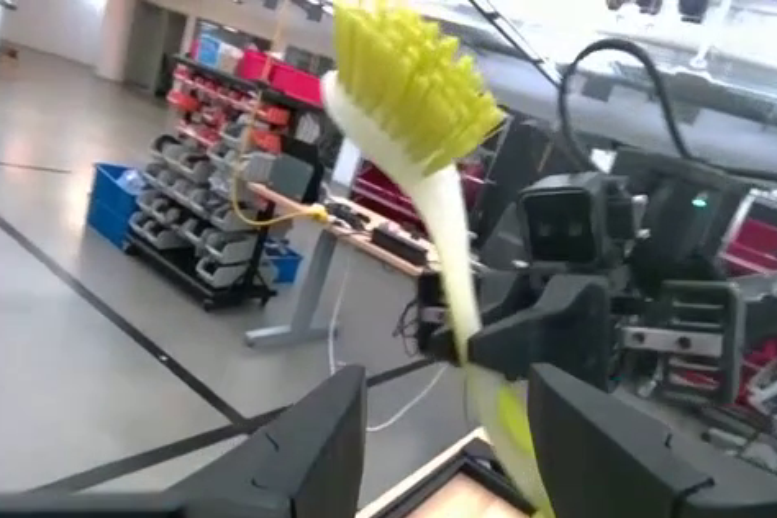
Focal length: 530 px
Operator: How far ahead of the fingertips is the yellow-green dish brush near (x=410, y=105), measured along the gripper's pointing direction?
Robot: approx. 10.7cm
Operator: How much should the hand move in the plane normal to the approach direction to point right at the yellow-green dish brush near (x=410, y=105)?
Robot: left 0.8cm and up 5.6cm
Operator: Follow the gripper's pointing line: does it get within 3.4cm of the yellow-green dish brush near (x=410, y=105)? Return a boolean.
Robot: false
